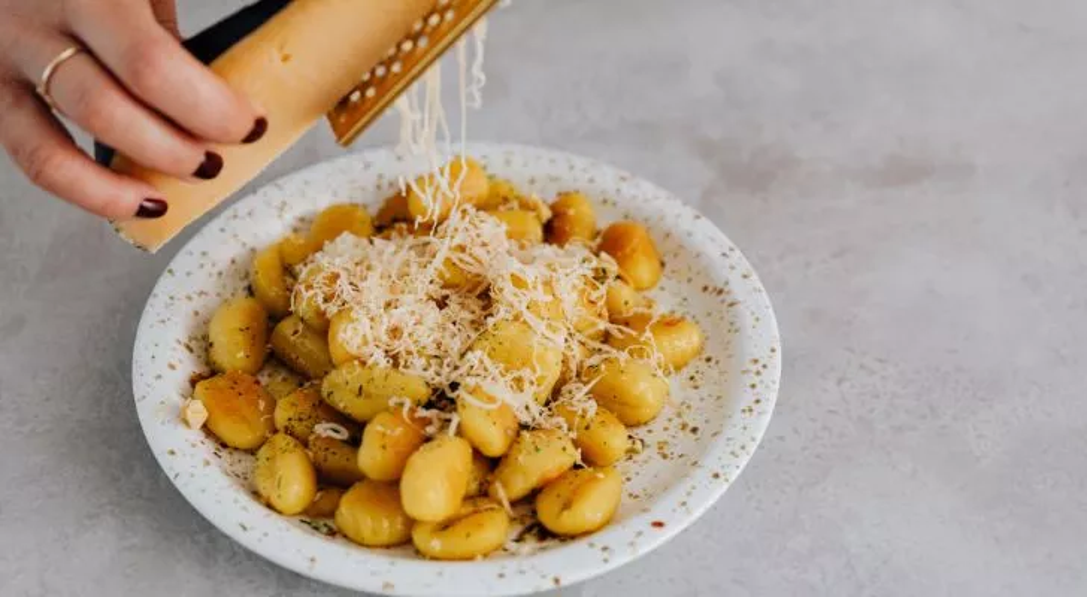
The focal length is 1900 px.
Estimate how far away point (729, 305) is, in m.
0.690
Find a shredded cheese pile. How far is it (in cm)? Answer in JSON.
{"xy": [468, 311], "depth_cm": 65.7}
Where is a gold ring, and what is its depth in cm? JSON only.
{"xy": [53, 72], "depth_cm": 55.7}
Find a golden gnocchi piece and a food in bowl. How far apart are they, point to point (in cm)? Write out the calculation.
Golden gnocchi piece: pixel (371, 390), depth ≈ 61.9 cm
Food in bowl: pixel (447, 364), depth ≈ 63.1 cm
Offset in the image plane ≈ 2.6 cm
Depth offset = 63.1 - 61.9 = 1.2 cm
Total distance = √(offset in the image plane² + depth offset²) = √(2.6² + 1.2²) = 2.9 cm
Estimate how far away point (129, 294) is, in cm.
74.4
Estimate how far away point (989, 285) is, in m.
0.758
